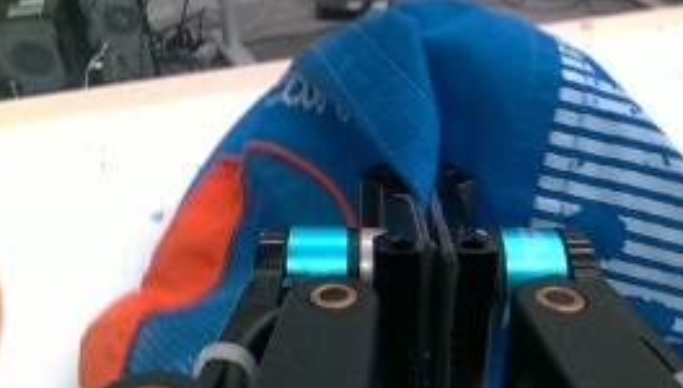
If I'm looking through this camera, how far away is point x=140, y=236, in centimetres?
about 20.5 cm
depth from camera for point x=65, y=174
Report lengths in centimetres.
about 23.7 cm
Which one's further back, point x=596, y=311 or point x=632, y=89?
point x=632, y=89
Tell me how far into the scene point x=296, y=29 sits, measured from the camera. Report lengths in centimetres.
about 198.9 cm
